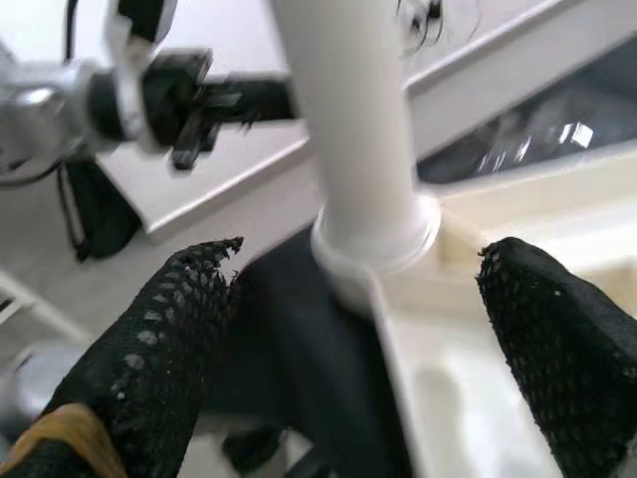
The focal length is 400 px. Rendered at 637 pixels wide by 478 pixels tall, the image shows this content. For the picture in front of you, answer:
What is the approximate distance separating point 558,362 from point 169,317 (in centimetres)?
6.6

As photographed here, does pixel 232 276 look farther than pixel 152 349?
Yes

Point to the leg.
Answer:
(358, 130)

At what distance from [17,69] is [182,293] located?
0.775 ft

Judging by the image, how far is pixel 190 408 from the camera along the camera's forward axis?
71 millimetres

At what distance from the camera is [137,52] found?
230mm

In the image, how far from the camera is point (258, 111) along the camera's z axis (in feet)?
0.786

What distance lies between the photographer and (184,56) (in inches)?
9.33

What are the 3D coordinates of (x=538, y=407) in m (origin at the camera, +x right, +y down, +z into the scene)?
(0.041, 0.032, 0.074)

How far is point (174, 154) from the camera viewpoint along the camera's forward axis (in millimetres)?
246

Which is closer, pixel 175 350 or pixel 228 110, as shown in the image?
pixel 175 350

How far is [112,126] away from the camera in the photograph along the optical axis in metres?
0.232

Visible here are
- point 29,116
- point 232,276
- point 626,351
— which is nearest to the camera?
point 626,351

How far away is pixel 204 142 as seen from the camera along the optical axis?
25.0 centimetres

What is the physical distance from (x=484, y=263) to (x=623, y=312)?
3.4 centimetres

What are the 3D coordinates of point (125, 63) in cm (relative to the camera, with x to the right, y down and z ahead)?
(-10.8, -9.6, 22.6)

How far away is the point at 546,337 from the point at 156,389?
0.066m

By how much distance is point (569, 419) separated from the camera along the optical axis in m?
0.065
